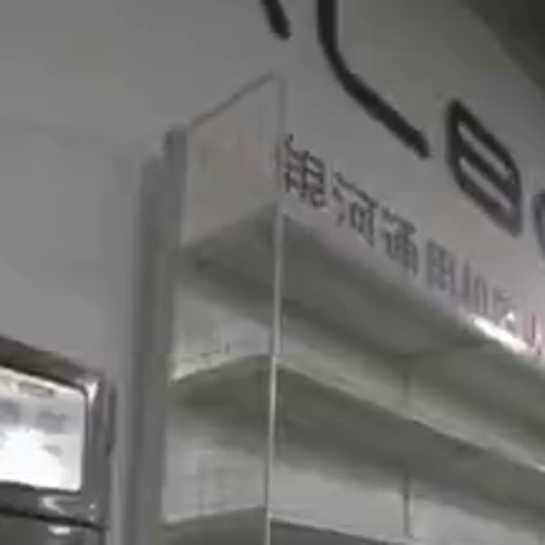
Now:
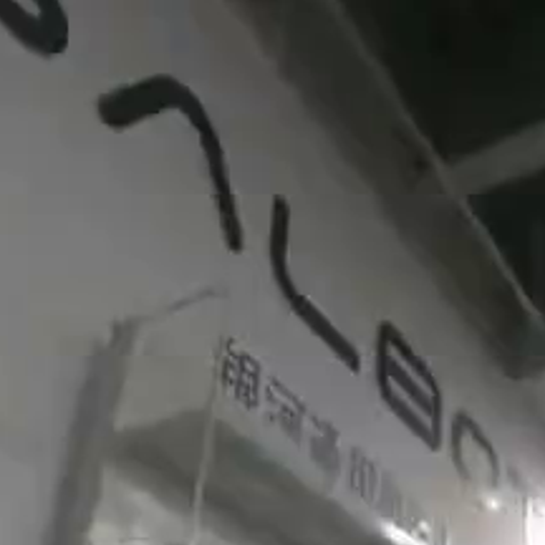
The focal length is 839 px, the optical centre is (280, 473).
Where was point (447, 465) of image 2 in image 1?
[532, 250]
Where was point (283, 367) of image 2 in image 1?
[348, 162]
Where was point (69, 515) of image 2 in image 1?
[150, 335]
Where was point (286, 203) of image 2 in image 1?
out of view
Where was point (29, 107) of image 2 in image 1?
out of view
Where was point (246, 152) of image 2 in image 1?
out of view
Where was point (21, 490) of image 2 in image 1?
[100, 320]
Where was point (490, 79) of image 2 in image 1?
out of view
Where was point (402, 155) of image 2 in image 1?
out of view
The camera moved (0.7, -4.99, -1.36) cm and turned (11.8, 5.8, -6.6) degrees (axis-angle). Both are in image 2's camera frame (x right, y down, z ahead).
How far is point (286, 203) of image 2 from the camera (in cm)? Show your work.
In image 1: out of view, so can't triangulate
Depth by eye ≈ 300.9 cm
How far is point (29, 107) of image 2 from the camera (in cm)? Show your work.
In image 1: out of view, so can't triangulate
Depth by eye ≈ 203.0 cm
